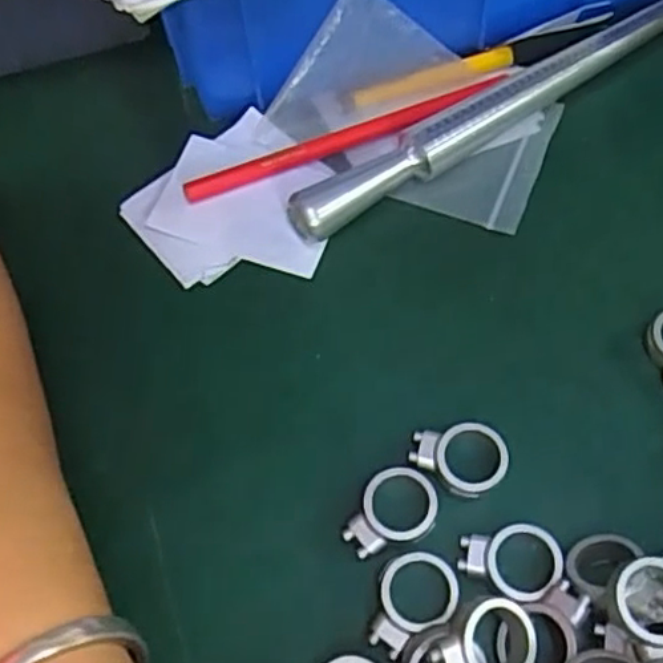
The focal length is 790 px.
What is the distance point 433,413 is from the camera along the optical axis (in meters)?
0.292

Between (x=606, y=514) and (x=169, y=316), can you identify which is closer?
(x=606, y=514)

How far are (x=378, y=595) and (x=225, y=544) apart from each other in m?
0.057

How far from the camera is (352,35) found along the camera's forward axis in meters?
0.335

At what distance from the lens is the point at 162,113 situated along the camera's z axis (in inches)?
14.80

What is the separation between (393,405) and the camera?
0.977 ft

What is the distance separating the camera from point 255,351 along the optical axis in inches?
12.34

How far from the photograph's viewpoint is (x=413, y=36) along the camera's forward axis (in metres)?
0.351

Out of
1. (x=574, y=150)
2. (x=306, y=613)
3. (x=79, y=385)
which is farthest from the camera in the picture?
(x=574, y=150)

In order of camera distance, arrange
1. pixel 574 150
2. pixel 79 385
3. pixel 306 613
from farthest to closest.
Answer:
pixel 574 150
pixel 79 385
pixel 306 613

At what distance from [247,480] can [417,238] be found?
0.125m

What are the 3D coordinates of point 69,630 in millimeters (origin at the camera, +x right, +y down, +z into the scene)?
(-62, 72, 193)

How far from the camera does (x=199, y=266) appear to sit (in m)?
0.330

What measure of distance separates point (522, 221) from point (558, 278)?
3.1 centimetres

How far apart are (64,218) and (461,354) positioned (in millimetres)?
180

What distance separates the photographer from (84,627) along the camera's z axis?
0.639ft

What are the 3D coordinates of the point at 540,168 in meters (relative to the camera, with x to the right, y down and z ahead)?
(0.093, -0.073, 0.345)

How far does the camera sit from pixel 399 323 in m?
0.314

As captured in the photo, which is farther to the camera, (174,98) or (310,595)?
(174,98)

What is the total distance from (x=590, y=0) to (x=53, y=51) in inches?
10.34

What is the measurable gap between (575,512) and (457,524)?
42 mm

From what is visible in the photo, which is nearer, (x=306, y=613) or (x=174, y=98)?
(x=306, y=613)

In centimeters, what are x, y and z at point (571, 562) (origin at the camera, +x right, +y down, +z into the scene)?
(7.9, 7.6, 25.3)
